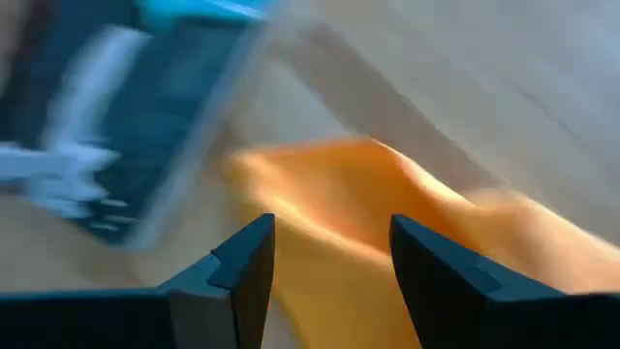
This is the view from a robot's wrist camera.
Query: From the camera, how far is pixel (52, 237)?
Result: 217 millimeters
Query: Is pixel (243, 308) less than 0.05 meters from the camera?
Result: no
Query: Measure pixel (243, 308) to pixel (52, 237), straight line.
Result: 225 millimeters
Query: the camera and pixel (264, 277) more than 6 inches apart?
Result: no
